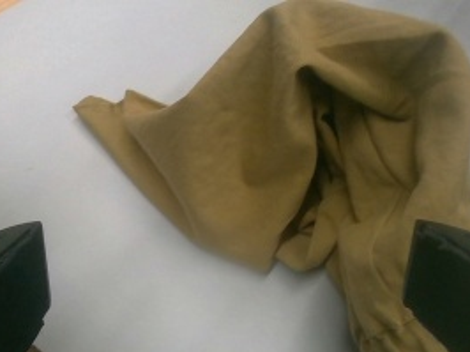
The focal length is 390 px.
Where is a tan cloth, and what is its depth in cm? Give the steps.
Position in the image: (294, 163)
Edge pixels: (284, 260), (466, 58)
Apparent size = √((466 - 284)² + (260 - 58)²) = 272 px
Real size ≈ 13.4 cm
Distance from the camera = focal length × real size / apparent size = 390 × 13.4 / 272 = 19.2 cm
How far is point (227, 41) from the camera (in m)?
0.347
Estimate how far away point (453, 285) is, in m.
0.077
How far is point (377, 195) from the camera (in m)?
0.200
